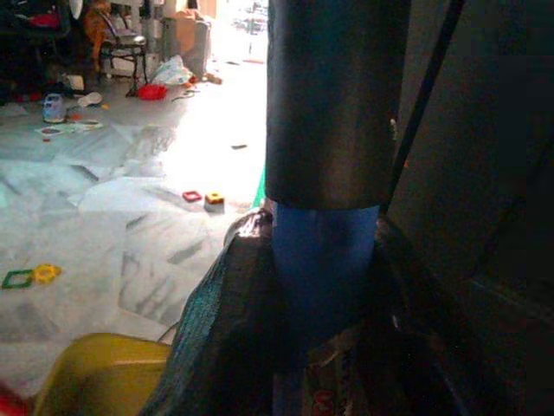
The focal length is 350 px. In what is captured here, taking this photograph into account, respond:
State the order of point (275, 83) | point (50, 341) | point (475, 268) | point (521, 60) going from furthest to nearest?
point (50, 341), point (475, 268), point (521, 60), point (275, 83)

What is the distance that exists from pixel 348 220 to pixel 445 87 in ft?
1.093

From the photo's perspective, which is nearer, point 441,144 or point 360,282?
point 360,282

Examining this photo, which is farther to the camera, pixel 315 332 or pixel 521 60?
pixel 521 60

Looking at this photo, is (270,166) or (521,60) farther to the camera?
(521,60)

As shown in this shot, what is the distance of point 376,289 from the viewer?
68 mm

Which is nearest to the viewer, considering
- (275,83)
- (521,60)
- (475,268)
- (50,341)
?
(275,83)

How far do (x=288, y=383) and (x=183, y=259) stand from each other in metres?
1.175

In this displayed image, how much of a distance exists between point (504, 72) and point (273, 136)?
0.332 meters

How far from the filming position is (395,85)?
61 mm

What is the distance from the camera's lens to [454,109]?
34.0 cm

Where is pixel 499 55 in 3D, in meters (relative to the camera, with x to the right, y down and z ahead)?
(0.193, -0.129, 0.306)

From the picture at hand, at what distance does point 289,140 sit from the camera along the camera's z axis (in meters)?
0.061

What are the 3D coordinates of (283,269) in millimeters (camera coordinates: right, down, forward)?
(1, 12, 66)

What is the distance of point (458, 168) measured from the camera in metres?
0.354

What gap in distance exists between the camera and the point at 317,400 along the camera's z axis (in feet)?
0.235

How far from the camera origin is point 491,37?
0.999 ft

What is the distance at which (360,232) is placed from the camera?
6.3 cm

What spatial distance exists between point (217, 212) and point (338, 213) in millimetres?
1413

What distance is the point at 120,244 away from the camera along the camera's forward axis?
121.6 cm

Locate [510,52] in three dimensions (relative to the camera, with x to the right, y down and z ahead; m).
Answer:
(0.199, -0.129, 0.302)

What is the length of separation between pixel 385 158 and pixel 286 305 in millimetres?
33

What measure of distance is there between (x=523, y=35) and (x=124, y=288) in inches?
42.77
